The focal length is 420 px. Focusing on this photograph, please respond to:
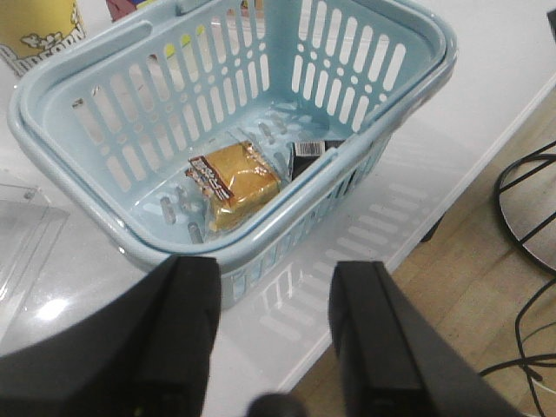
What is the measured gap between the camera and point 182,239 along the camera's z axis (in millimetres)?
444

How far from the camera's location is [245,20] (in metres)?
0.445

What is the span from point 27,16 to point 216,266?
0.439 metres

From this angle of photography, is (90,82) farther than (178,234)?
No

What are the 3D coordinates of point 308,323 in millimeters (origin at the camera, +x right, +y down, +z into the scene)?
(29, 128, 406)

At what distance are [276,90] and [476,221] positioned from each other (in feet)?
3.650

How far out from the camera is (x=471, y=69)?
0.600m

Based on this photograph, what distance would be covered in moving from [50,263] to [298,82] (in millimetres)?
344

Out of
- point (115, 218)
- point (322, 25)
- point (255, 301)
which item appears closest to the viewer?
point (115, 218)

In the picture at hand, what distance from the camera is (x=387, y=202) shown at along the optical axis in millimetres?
479

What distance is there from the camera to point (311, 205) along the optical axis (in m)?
0.277

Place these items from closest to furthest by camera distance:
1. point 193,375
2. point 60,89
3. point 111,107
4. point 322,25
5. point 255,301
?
point 193,375, point 60,89, point 111,107, point 255,301, point 322,25

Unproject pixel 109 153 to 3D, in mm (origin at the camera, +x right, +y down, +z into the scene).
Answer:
(-160, -34, 404)

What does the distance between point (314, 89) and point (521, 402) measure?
108.0 cm

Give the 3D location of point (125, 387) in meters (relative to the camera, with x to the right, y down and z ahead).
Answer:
(-0.026, 0.034, 0.074)

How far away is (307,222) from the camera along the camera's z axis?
0.408 m

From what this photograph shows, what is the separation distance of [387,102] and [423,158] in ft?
0.750

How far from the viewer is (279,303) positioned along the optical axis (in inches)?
16.38

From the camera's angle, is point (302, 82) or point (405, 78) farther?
point (302, 82)

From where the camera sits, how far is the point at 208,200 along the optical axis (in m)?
0.412

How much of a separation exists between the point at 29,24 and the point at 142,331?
1.527ft

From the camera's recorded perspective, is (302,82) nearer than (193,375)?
No

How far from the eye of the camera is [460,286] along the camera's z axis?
1.285 meters
